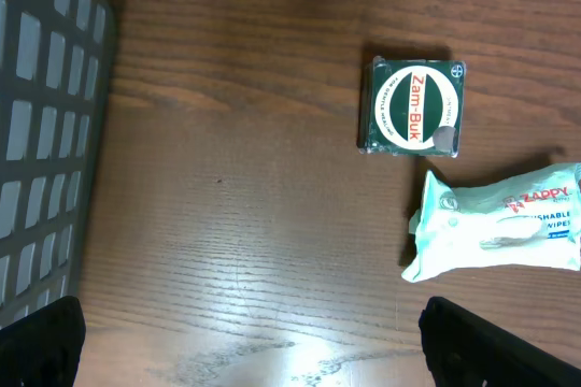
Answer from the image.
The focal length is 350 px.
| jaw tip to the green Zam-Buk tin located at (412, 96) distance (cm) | 20.2 |
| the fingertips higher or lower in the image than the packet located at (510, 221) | lower |
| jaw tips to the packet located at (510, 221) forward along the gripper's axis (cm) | 12.4 |
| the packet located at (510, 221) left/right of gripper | right |
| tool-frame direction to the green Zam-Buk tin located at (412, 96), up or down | up |
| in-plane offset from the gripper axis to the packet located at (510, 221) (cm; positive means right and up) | (17.1, -4.3) |
